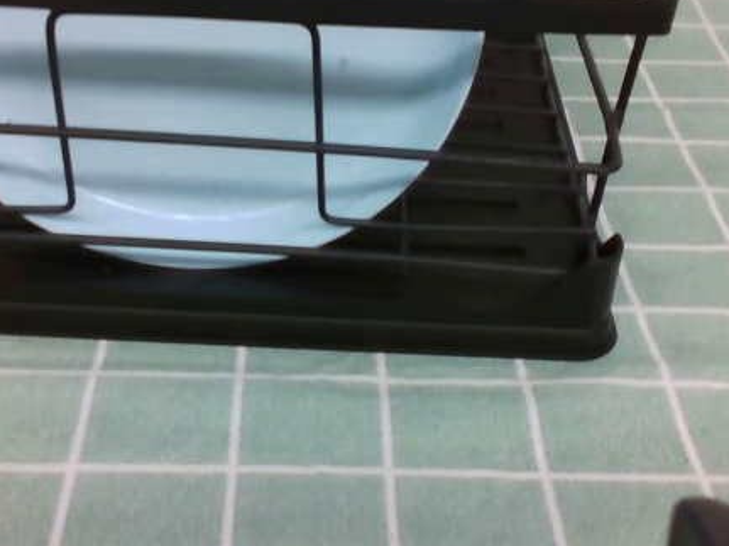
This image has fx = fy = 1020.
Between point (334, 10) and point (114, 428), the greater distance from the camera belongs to point (114, 428).
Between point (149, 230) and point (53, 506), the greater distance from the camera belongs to point (149, 230).
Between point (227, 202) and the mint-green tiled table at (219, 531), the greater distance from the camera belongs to point (227, 202).
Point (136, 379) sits 35.6 centimeters from the camera.
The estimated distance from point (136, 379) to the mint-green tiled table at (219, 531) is 7.1 centimeters.
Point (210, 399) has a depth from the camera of 35.2 centimeters.
